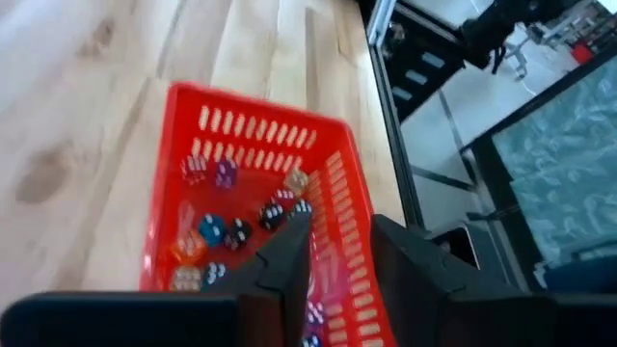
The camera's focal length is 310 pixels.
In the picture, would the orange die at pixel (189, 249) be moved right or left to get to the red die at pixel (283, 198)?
right
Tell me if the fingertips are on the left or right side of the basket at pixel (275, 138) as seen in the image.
right
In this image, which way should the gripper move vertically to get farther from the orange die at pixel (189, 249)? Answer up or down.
up
